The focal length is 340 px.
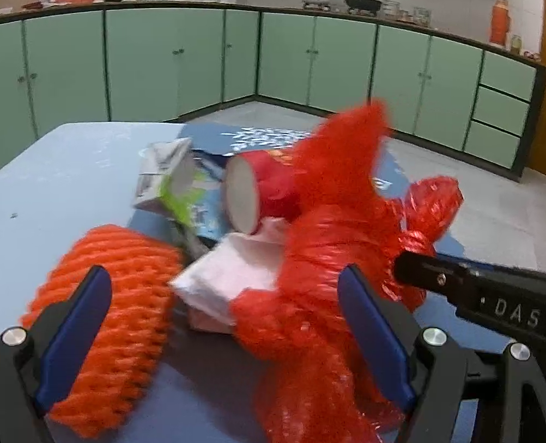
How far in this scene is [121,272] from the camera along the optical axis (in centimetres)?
15.8

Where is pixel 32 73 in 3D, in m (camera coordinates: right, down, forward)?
(-1.059, -0.642, 1.093)

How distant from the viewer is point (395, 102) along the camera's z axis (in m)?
2.065

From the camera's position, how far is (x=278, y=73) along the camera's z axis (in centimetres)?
243.3

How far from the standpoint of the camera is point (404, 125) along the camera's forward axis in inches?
82.82

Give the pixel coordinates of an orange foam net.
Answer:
[108, 317]

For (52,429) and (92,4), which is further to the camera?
(92,4)

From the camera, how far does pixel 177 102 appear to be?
6.356 feet

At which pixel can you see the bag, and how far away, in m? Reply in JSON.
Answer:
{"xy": [321, 262], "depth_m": 0.148}

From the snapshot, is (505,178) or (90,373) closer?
(90,373)

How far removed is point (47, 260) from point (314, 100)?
2.410 m

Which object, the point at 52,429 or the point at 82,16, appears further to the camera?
the point at 82,16

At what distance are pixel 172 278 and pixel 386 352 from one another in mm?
126

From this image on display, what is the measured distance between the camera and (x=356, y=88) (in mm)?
2169

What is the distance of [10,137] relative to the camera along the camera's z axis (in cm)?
113.0

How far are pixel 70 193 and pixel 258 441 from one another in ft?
1.004

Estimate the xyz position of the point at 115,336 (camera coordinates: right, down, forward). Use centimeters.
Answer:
(-7.0, 5.5, 13.5)

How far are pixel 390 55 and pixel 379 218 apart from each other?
217.4 cm

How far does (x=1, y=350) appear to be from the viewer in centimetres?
5.6

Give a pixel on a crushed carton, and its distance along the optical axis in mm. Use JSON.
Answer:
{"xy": [169, 180], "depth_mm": 186}
